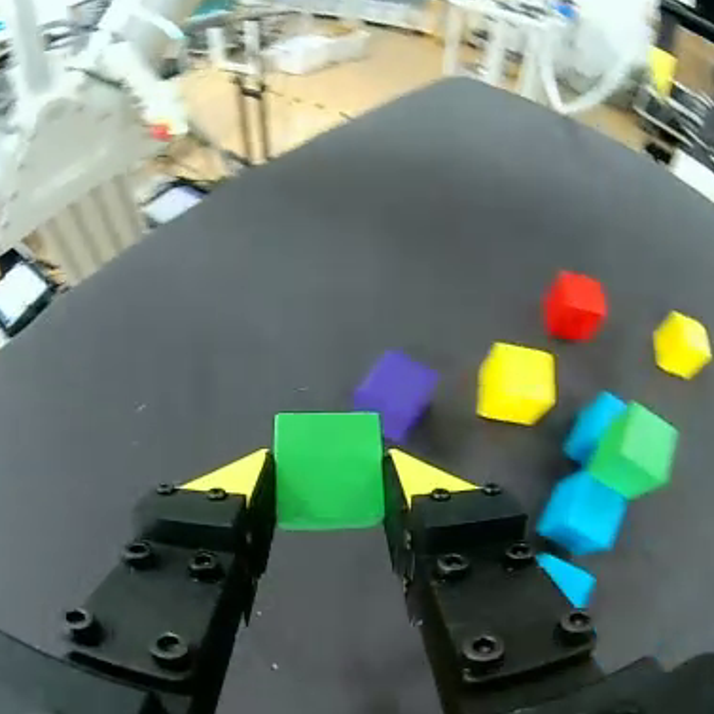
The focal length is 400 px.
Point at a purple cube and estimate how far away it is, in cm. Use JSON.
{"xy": [396, 391], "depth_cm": 18.0}
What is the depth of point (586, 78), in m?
2.875
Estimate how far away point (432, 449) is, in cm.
19.2
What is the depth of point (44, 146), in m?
0.363
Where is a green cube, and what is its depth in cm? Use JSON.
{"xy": [324, 451], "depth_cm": 10.2}
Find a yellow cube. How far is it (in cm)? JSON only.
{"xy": [514, 372], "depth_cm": 18.7}
